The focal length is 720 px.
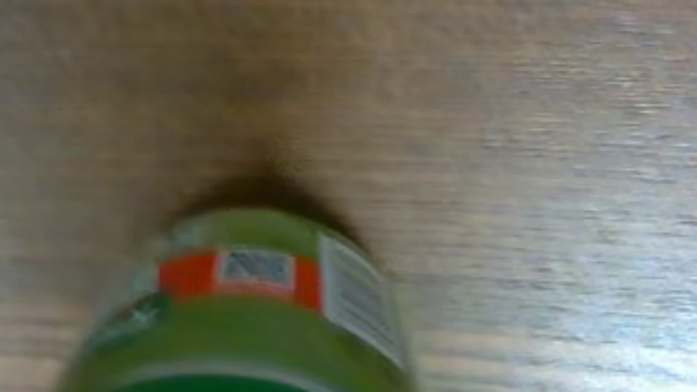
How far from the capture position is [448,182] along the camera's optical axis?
14.5cm

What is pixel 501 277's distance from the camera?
15.3 cm

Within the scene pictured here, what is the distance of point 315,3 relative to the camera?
0.432ft

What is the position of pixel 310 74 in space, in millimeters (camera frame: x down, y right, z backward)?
(-23, -8, -136)

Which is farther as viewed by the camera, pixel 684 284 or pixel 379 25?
pixel 684 284

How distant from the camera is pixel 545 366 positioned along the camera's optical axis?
0.161 metres

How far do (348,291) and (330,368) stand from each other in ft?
0.083

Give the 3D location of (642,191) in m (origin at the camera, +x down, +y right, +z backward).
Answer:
(-0.001, 0.055, -0.148)

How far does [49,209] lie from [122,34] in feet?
0.131

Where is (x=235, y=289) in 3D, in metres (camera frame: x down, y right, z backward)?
(0.014, -0.017, -0.107)

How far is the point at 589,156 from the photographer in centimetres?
14.5

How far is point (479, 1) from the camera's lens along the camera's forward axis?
134mm

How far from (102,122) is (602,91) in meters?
0.094

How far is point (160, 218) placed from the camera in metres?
0.144

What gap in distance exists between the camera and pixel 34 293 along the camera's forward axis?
0.149 meters

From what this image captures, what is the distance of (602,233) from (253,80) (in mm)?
75

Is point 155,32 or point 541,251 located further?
point 541,251

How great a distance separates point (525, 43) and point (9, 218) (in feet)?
0.350

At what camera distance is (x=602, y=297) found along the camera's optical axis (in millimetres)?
156

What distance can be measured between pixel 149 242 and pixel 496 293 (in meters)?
0.072
